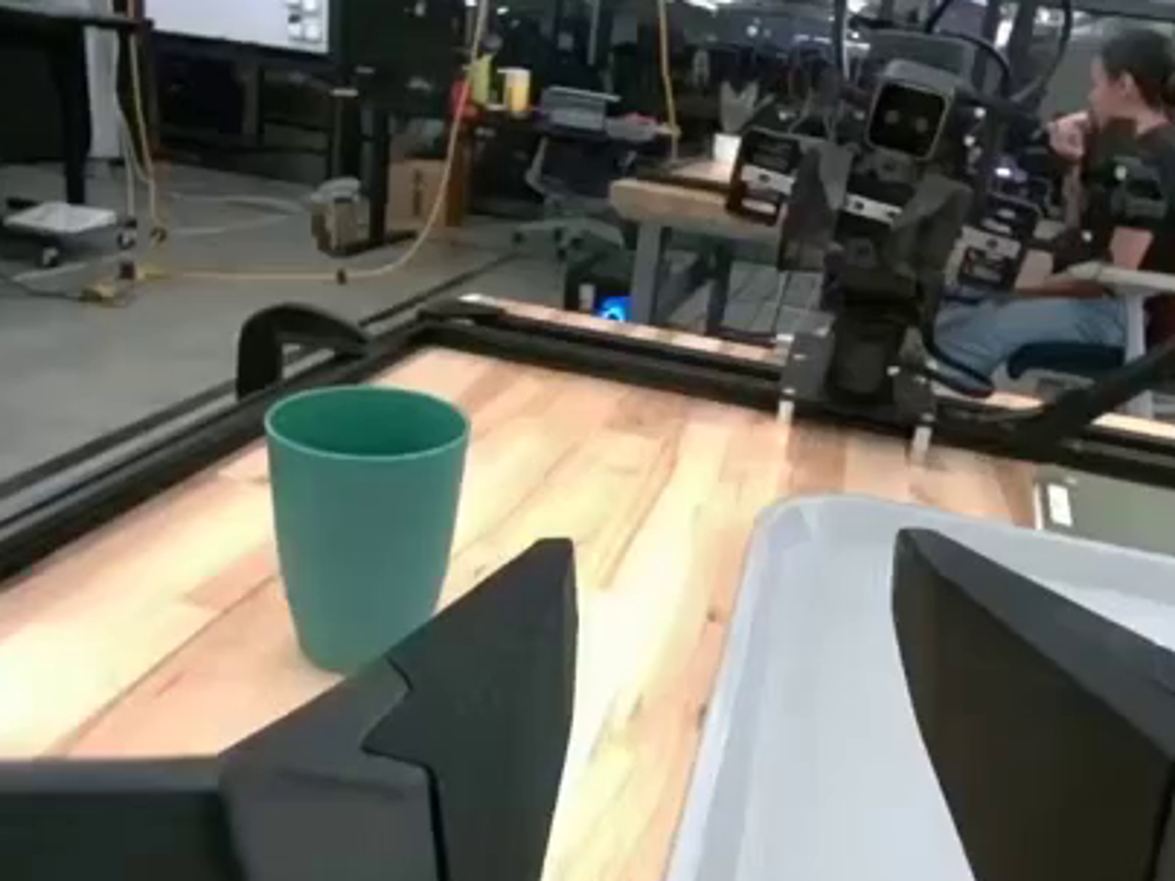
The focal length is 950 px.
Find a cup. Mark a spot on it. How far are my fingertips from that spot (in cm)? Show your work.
Where the fingertips would meet: pixel (734, 575), depth ~ 11.0 cm
Cup: pixel (362, 565), depth ~ 36.2 cm
Ahead = object depth - fingertip depth = 36.2 - 11.0 = 25.2 cm
Right of the fingertips ~ -12.0 cm
Down from the fingertips ~ 4.1 cm
Total distance = sqrt(ahead**2 + right**2 + down**2) = sqrt(25.2**2 + (-12.0)**2 + 4.1**2) = 28.2 cm
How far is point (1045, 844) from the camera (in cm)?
7.4
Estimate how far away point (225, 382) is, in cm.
309.1
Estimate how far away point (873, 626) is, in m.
0.477
